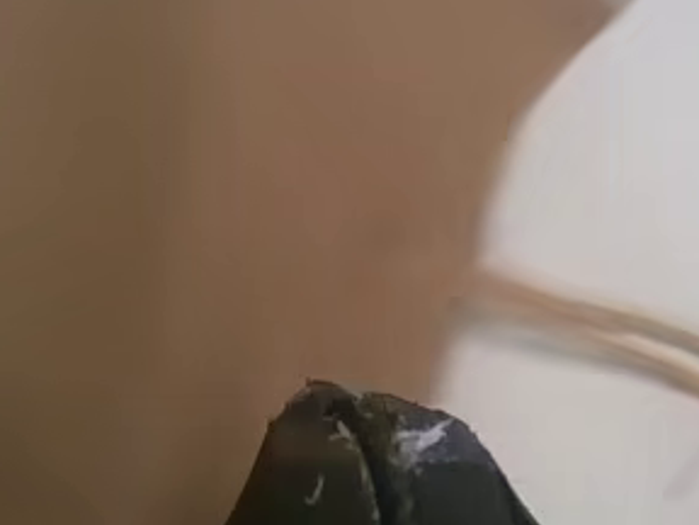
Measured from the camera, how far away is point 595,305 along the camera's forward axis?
0.650ft

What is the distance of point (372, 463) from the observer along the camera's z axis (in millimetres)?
76

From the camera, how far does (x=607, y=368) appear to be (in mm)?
193

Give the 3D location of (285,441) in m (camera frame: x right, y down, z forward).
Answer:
(-0.005, 0.015, 0.078)

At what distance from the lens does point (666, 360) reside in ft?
0.65

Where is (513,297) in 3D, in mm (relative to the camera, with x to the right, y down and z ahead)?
(32, 7, 192)

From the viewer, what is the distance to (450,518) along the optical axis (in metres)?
0.07

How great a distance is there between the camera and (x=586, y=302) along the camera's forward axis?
0.649 ft

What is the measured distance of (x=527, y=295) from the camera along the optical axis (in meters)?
0.19

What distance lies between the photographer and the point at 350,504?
2.80 inches

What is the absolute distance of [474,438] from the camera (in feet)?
0.27

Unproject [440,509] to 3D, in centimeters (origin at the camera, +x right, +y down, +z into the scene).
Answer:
(0.7, 1.8, 7.0)
